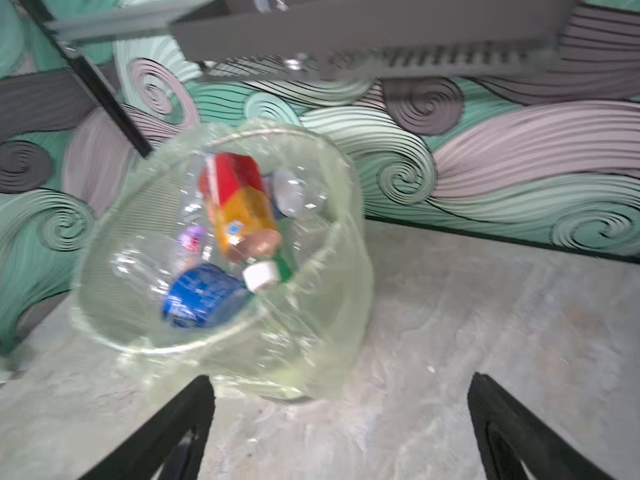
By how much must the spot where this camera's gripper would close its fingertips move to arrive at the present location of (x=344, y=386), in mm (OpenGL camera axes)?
(32, -156, -311)

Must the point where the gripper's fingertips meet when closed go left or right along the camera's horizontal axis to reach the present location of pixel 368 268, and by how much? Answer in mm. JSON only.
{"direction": "right", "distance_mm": 36}

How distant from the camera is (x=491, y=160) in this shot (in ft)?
1.416

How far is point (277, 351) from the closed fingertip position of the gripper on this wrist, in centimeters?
10.6

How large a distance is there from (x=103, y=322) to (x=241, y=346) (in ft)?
0.395

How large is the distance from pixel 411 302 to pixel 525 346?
0.171 m

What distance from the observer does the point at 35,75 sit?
0.613 m

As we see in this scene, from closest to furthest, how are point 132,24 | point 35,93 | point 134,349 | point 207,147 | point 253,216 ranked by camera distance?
point 134,349
point 253,216
point 207,147
point 132,24
point 35,93

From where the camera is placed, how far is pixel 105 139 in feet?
2.422

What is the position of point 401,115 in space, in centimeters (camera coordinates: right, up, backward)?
(13.7, 19.5, -44.3)

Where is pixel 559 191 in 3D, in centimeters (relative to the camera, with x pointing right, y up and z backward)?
(39.1, 7.4, -41.8)

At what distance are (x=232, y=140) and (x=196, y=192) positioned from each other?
0.262ft

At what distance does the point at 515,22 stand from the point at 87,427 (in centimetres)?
72.5

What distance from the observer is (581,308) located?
397mm

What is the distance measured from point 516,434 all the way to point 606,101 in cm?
44.6

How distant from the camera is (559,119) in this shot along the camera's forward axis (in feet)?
1.149

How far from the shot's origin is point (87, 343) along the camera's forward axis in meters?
0.558

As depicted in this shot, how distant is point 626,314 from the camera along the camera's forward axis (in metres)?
0.378

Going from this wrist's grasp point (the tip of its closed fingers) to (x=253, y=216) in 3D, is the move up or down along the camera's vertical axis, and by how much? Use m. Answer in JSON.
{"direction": "up", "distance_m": 0.070}

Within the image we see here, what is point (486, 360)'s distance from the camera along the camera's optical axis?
1.261 feet

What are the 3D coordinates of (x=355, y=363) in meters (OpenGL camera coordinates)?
(0.057, -0.180, -0.424)

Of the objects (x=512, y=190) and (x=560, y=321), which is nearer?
(x=560, y=321)

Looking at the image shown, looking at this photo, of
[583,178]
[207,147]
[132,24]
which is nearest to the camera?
[207,147]

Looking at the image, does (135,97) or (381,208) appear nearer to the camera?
(381,208)

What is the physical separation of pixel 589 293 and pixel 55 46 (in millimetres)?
1151

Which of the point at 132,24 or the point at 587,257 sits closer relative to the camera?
the point at 587,257

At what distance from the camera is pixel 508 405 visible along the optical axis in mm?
76
